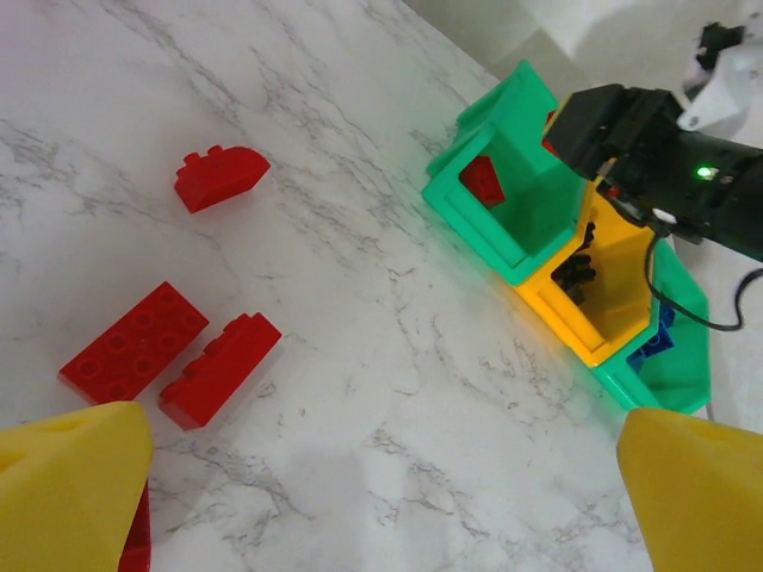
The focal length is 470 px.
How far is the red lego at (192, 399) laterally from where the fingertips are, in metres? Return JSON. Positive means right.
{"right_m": -0.092}
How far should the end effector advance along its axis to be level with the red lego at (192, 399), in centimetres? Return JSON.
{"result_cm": 9.6}
